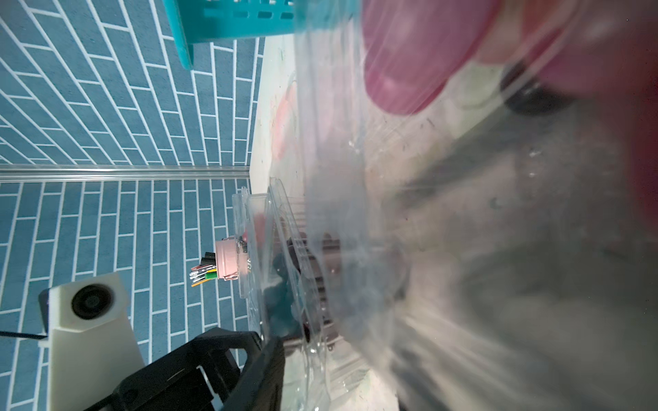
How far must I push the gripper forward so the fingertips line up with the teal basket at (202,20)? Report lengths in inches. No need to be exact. 5 inches
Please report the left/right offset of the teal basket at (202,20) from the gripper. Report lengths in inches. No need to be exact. 3 inches left
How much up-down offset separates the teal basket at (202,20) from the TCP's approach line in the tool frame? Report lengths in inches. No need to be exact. 5 inches up
